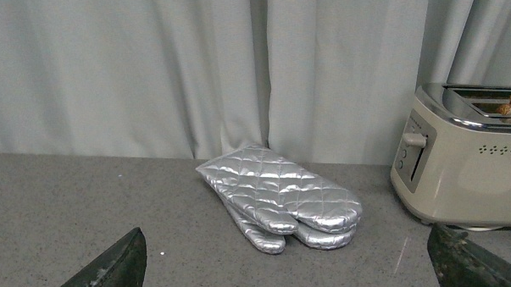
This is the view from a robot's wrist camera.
What advance is still needed to bring the fingertips level with the silver oven mitt at pixel <269, 191>? [millimeters] Tell me briefly.
Answer: Around 380 mm to go.
